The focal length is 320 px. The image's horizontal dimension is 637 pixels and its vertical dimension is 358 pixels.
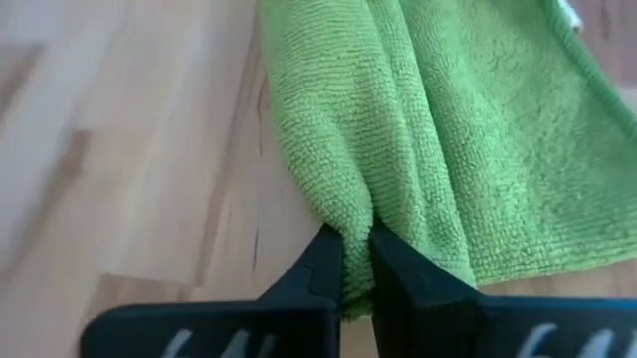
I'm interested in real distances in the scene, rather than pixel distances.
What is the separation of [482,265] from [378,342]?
38 mm

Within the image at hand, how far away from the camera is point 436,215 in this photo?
0.095m

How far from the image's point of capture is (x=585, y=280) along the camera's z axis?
3.52 inches

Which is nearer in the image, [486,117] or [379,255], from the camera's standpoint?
[379,255]

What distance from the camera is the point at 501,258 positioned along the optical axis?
0.093m

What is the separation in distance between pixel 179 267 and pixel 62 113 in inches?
3.19

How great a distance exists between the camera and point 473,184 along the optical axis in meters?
0.100

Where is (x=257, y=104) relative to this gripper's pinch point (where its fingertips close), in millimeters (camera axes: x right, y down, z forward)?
(-33, -45, 4)

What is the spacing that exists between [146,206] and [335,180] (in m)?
0.064

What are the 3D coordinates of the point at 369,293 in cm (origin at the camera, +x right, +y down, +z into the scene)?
(1.3, 3.0, 8.6)

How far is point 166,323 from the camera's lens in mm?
35

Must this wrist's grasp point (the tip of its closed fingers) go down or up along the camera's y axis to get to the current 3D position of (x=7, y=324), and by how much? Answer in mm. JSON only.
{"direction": "down", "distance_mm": 26}

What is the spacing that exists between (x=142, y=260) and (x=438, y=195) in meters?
0.093

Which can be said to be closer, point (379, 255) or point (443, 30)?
point (379, 255)

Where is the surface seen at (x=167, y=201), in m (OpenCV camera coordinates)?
(-0.050, 0.007, 0.106)

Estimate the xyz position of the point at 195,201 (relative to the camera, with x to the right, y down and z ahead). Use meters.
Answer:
(-0.041, 0.007, 0.105)

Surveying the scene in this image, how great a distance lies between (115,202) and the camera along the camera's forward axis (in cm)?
10.8

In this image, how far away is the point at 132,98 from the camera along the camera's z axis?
0.121 m

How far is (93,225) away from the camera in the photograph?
10.7 centimetres

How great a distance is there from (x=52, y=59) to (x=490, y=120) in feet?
0.568

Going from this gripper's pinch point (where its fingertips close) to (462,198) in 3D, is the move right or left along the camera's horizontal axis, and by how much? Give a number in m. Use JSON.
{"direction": "right", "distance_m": 0.033}

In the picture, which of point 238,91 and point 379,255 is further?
point 238,91

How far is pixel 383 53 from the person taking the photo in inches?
4.33

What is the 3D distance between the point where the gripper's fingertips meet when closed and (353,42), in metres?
0.066

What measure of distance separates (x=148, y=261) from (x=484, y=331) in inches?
3.80
